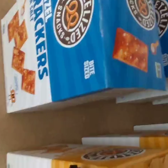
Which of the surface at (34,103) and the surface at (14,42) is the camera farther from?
surface at (14,42)
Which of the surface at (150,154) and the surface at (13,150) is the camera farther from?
surface at (13,150)
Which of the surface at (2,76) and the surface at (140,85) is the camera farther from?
surface at (2,76)
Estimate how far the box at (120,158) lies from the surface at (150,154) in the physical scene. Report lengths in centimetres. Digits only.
2.2
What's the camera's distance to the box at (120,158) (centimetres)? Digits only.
14.9
